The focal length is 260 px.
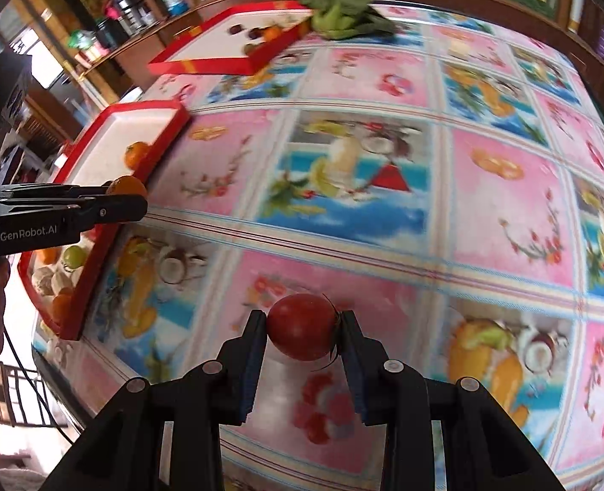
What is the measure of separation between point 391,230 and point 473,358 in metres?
0.10

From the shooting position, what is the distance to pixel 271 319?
11.3 centimetres

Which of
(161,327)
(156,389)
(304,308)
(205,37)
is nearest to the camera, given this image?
(156,389)

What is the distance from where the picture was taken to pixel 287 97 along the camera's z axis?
24.8 cm

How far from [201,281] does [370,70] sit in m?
0.28

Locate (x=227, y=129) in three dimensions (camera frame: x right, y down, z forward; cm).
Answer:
(-7.7, -12.1, 24.7)

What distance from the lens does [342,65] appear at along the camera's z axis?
0.26 m

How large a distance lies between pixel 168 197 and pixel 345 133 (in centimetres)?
17.6

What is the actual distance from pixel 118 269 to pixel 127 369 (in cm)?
9.8

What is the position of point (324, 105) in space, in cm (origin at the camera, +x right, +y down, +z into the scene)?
(2.2, -13.7, 23.1)

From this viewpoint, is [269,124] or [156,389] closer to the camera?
[156,389]

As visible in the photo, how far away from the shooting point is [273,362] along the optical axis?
152mm

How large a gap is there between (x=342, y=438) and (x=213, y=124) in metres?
0.31

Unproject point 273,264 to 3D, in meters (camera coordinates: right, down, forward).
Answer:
(-0.020, 0.013, 0.178)

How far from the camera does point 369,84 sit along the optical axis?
23.3cm

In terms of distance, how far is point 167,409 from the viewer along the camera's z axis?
0.199 ft

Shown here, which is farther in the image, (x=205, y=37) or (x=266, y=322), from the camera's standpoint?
(x=205, y=37)

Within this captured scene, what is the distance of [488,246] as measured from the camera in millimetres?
150

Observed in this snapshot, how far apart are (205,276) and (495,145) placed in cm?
27.4

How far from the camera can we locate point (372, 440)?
12.0 cm

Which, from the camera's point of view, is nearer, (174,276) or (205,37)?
(174,276)

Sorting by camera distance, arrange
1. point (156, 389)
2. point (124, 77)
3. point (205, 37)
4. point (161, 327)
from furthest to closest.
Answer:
point (124, 77) > point (205, 37) > point (161, 327) > point (156, 389)

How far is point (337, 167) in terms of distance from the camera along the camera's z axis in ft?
0.65
